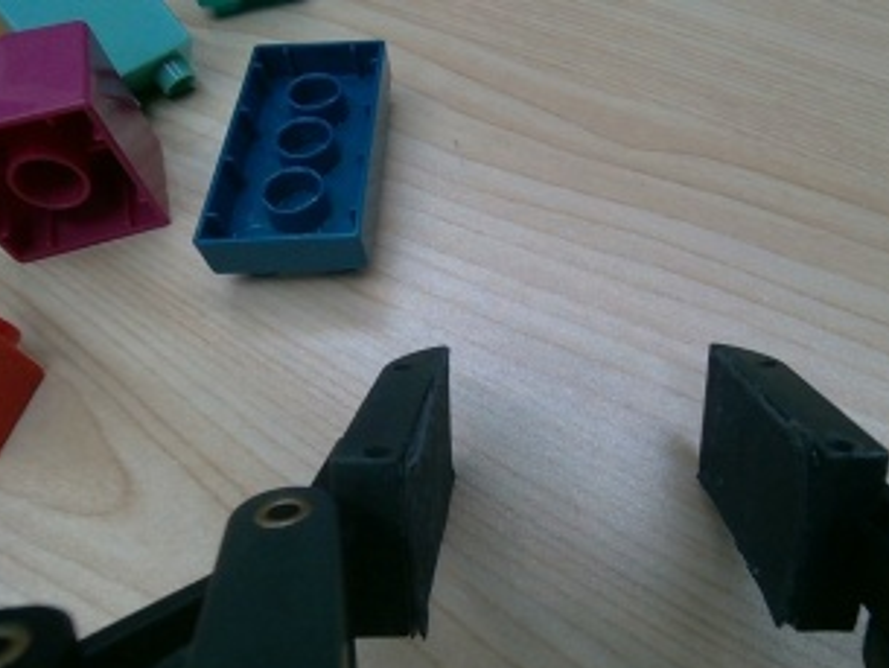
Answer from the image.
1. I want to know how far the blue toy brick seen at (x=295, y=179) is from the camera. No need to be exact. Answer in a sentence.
It's about 13 centimetres away.
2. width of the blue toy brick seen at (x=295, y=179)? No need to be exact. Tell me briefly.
3 centimetres wide.
